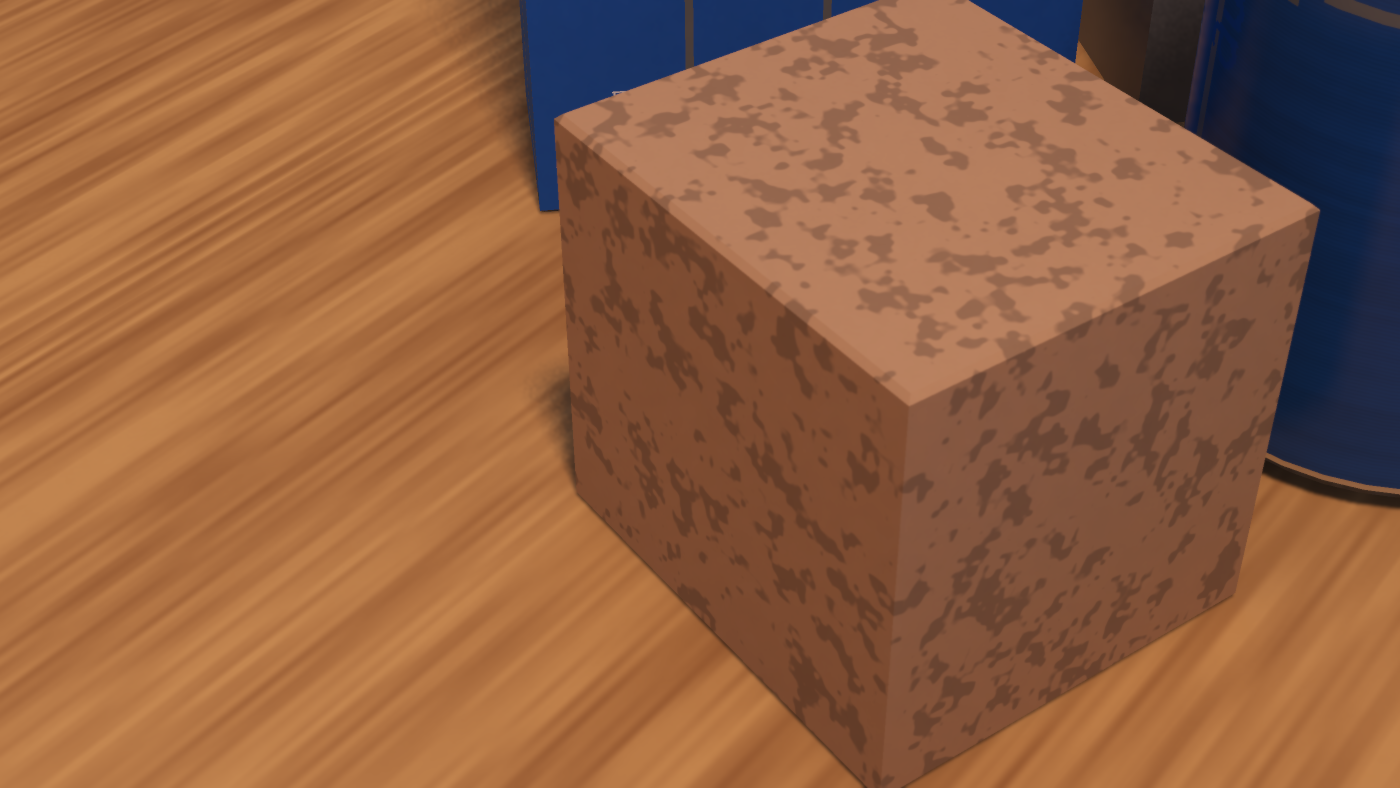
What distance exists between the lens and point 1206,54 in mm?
274

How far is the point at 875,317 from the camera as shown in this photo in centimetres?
21.5

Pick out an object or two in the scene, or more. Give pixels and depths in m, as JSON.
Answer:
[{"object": "box", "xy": [921, 365], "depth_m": 0.209}]

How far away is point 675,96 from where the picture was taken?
25.1 centimetres

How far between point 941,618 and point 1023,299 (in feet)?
0.126

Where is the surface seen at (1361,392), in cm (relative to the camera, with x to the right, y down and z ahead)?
(8.8, 0.0, 27.2)

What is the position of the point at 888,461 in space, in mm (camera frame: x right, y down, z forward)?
(20, 7, 213)

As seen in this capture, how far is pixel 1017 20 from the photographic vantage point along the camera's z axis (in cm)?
33.1

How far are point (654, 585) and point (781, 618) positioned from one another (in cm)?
3.1

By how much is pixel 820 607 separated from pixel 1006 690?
2.8 centimetres

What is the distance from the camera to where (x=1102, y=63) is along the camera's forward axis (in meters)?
0.376

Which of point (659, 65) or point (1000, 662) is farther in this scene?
point (659, 65)

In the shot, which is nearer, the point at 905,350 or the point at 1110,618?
the point at 905,350

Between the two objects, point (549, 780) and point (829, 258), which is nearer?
point (829, 258)

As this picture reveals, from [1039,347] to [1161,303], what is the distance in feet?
0.060

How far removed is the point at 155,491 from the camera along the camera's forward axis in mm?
289

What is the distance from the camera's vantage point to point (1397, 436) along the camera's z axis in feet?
0.901

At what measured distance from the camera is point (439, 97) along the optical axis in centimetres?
37.3
